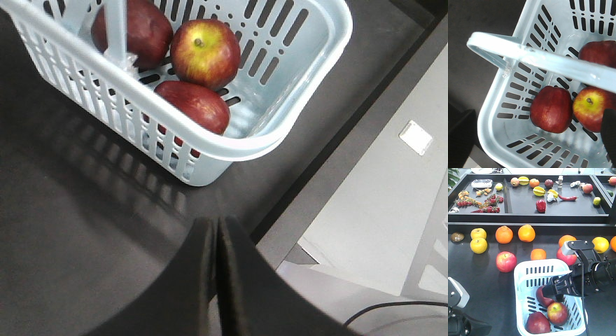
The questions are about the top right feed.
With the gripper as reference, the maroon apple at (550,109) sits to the right.
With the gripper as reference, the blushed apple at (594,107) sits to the right.
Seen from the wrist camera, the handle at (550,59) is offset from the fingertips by 1 cm to the right.
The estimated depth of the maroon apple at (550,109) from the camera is 30 cm.
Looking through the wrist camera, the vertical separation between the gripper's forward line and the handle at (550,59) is 4 cm up.
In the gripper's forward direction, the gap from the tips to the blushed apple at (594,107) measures 14 cm.
